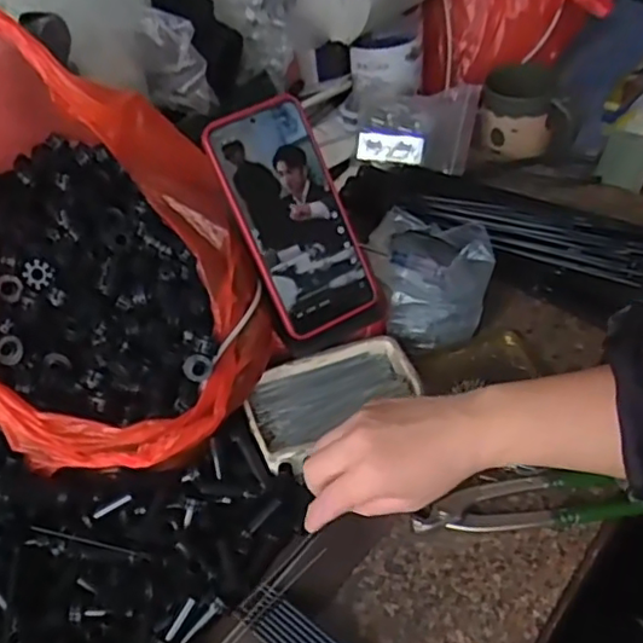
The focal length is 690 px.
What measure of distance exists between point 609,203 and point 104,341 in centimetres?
50.2

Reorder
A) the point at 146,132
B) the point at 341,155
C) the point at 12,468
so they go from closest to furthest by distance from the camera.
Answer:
the point at 12,468 → the point at 146,132 → the point at 341,155

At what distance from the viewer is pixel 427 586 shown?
1.406ft

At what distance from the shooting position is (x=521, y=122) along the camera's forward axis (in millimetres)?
800

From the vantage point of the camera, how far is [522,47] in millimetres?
928

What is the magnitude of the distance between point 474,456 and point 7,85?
40.7cm

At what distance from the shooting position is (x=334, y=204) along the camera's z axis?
52.5cm

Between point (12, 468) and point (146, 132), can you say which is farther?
point (146, 132)

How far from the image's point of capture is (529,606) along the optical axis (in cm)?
41.4

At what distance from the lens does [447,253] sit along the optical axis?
2.044 feet

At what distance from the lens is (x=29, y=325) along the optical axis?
18.14 inches

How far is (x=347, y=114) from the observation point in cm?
81.7

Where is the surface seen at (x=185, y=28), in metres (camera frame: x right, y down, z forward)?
(-0.129, -0.276, 0.695)

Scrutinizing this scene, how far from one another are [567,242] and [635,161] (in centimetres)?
56.9

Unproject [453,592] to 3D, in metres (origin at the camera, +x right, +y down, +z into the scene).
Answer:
(0.085, 0.174, 0.424)

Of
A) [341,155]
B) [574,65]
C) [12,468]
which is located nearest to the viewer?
[12,468]

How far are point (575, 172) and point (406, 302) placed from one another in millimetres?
315

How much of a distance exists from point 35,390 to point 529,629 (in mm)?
344

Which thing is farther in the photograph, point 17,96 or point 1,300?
point 17,96

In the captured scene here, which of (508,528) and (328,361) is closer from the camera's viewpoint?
(508,528)

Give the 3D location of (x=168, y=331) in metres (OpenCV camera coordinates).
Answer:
(-0.105, 0.008, 0.478)

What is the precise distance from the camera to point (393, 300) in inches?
22.10

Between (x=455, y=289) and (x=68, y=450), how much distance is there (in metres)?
0.319
